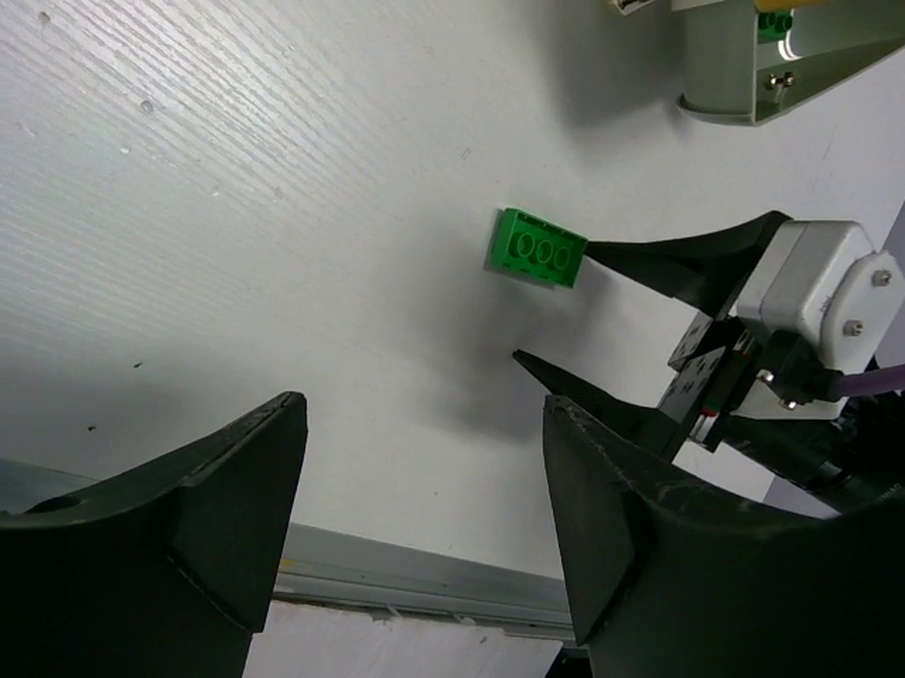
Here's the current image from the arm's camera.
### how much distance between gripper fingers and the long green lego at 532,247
About 18.0 centimeters.

